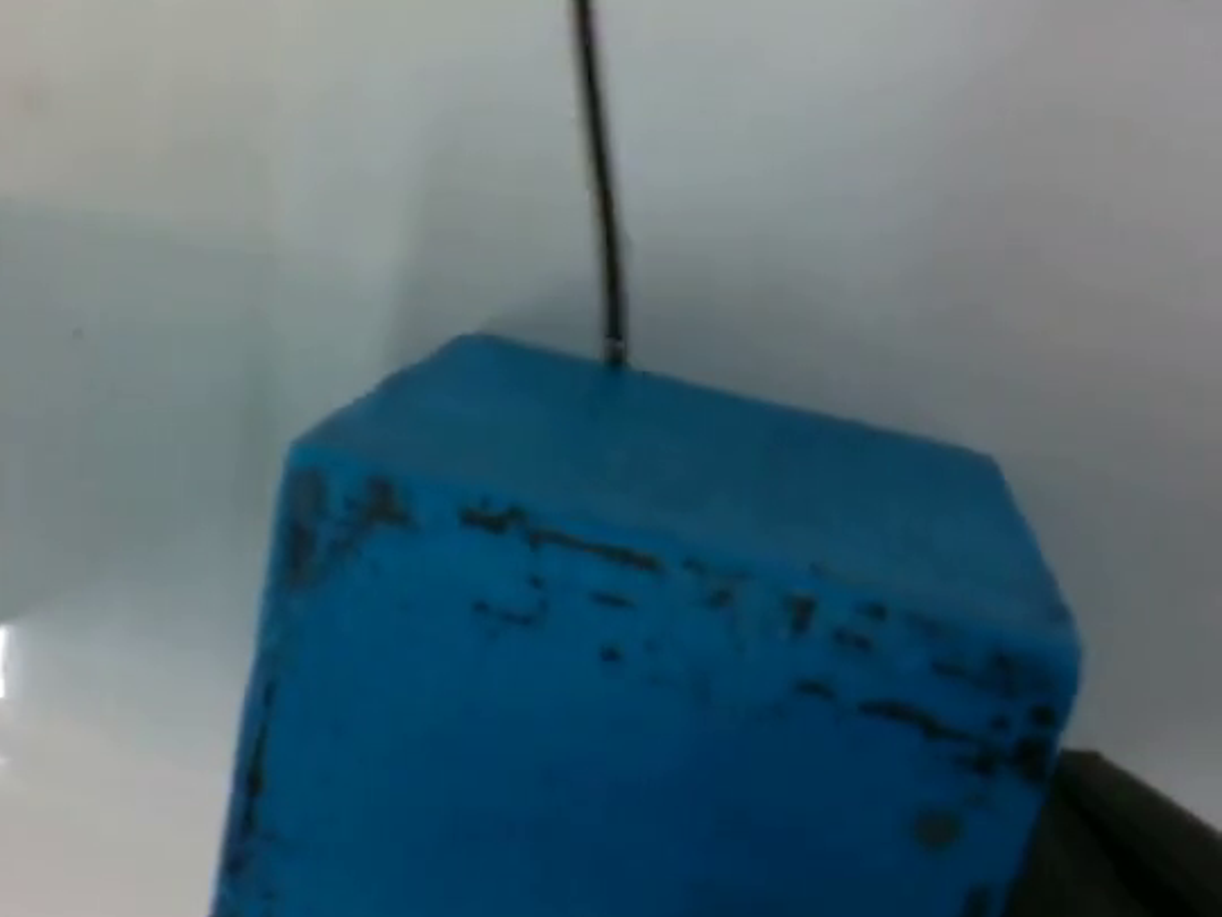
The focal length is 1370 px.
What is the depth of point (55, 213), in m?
0.144
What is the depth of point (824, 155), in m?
0.126
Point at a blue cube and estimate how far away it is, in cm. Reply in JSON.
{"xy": [657, 680], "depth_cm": 8.8}
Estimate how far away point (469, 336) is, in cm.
13.5
